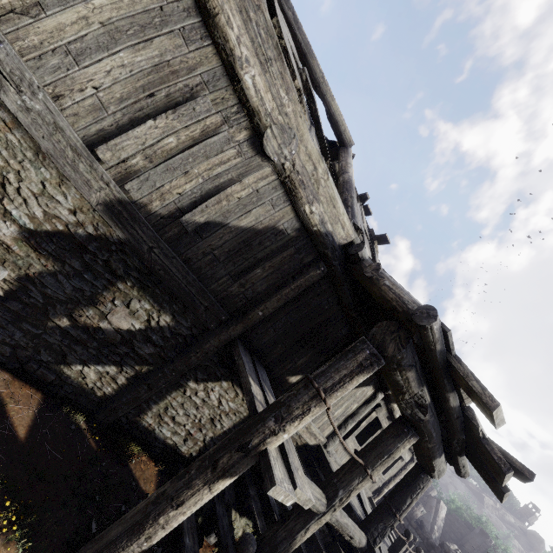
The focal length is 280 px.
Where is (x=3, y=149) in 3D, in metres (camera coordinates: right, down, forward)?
(-3.06, -1.42, 3.12)

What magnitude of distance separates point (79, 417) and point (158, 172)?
4045 mm

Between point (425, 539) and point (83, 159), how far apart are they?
65.6 feet

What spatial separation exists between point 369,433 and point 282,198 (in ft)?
26.0

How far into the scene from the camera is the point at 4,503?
9.87 ft

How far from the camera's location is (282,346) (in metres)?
5.77

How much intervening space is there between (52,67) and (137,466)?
6047 mm

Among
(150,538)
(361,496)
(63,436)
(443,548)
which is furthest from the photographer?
(443,548)

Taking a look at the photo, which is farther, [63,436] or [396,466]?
[396,466]

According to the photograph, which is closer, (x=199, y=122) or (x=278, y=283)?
(x=199, y=122)

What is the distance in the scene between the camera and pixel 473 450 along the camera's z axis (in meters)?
5.24

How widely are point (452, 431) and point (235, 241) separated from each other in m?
5.06

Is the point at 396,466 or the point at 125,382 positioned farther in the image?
the point at 396,466

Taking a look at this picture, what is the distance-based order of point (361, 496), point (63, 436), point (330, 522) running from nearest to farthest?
1. point (63, 436)
2. point (330, 522)
3. point (361, 496)

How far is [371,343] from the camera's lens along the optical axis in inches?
151

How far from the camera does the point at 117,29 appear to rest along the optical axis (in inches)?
124

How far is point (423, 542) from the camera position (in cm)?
1357

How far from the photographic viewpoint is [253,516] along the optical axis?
5.21 m

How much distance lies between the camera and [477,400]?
336 centimetres

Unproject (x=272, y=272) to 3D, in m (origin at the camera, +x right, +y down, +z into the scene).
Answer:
(-0.07, -0.07, 5.09)

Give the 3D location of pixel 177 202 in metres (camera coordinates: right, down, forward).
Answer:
(-1.42, -1.07, 4.00)

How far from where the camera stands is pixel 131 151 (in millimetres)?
3511

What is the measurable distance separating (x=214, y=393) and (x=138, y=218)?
3.63 m
